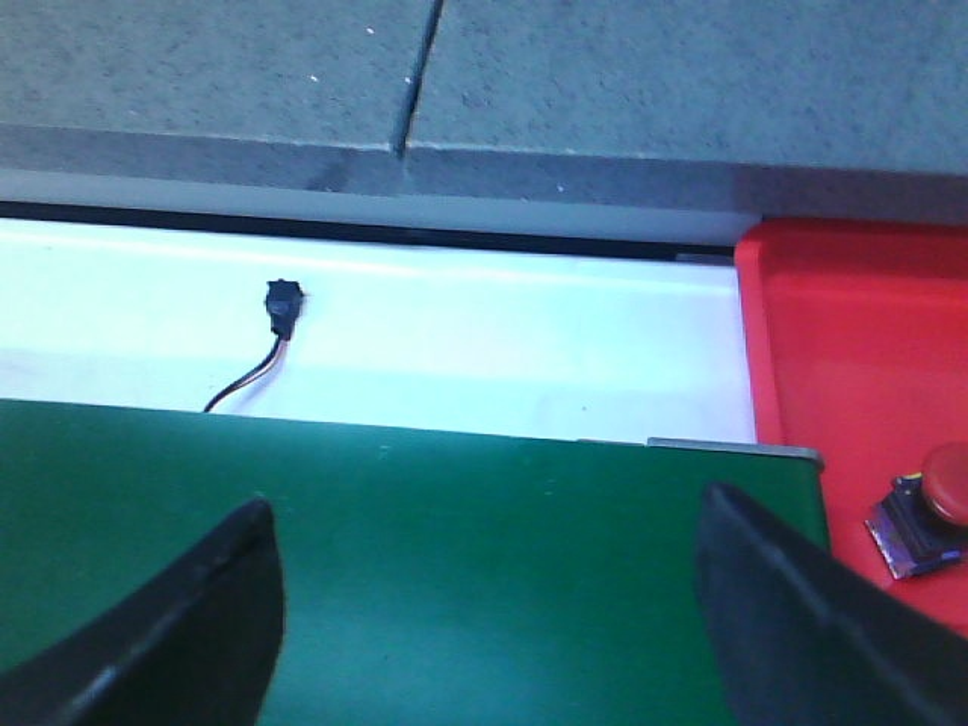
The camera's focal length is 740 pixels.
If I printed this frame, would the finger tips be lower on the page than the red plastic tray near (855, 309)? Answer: Yes
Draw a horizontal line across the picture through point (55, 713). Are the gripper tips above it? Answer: Yes
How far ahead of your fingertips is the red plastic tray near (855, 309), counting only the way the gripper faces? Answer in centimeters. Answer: 34.3 cm
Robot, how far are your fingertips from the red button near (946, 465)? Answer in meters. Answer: 0.291 m
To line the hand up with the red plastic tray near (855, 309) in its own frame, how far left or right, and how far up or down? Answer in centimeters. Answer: Right: 22.5 cm; down: 7.0 cm
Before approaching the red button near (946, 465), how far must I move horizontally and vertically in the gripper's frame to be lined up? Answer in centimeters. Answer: Right: 19.9 cm; down: 9.3 cm
